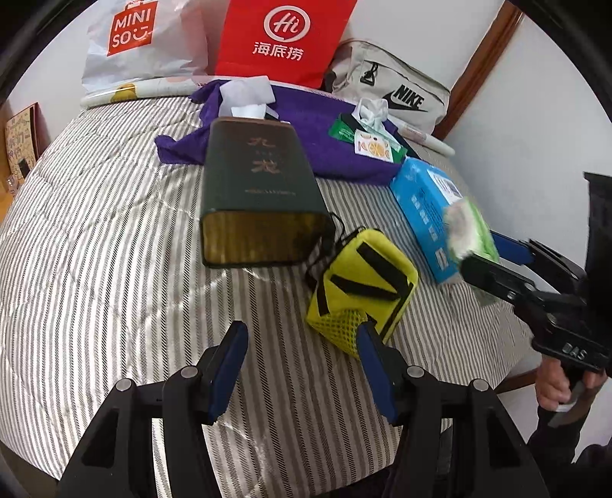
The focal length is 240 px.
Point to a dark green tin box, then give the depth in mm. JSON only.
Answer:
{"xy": [253, 192], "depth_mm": 129}

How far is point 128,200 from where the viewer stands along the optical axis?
0.17 m

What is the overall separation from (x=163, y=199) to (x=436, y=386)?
232mm

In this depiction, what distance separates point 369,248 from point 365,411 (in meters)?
0.13

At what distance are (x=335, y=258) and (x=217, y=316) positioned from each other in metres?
0.10

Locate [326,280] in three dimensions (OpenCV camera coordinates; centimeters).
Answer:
(1.8, 1.1, 16.7)

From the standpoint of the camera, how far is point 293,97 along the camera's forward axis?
1.078ft

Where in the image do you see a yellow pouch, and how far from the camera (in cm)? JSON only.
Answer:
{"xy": [363, 287], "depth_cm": 18.1}

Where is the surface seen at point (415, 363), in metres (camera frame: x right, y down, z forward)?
(0.100, 0.086, 0.177)

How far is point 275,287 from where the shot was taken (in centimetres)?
17.4

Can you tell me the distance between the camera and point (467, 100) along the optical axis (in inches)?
19.29

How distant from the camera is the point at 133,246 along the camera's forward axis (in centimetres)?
15.0

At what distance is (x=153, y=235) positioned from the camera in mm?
162

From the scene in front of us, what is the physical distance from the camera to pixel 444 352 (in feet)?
0.64

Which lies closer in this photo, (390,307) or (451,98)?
(390,307)

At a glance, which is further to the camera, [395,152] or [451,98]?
[451,98]

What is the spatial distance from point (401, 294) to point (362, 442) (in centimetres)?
12.4

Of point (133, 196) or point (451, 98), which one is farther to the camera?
point (451, 98)

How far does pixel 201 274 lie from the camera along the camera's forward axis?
0.16m
